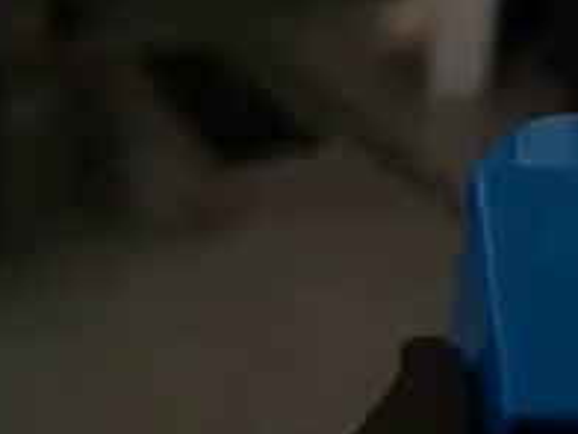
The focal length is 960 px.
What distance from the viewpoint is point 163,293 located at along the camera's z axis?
2439 mm

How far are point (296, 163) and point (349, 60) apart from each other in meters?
1.073

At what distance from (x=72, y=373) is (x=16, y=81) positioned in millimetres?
1583

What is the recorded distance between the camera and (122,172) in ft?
10.124

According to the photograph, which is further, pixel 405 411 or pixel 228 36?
pixel 228 36

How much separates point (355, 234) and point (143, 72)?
1.616 m

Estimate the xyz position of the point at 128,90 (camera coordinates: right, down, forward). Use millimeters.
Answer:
(-603, -484, 3750)

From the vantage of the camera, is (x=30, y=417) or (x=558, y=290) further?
(x=30, y=417)

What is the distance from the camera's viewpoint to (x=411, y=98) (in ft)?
11.955

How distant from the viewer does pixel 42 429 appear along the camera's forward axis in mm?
1985

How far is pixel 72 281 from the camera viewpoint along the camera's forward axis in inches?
99.04

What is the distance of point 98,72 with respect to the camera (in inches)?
154.99

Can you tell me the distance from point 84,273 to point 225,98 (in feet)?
4.264

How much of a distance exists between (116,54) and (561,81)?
1.827 metres

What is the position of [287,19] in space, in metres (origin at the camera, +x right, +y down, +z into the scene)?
(0.004, -0.927, 4.525)

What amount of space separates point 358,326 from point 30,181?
1287mm

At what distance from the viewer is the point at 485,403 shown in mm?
88

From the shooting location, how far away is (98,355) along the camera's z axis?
2.213 m

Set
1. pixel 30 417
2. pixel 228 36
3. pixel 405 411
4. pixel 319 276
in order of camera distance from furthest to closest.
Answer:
pixel 228 36 → pixel 319 276 → pixel 30 417 → pixel 405 411

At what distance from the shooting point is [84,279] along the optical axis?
2.514 metres

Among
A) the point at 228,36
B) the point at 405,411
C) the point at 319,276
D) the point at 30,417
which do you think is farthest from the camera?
the point at 228,36

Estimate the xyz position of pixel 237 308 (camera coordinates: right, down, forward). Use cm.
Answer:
(-12.0, 22.4, 236.8)
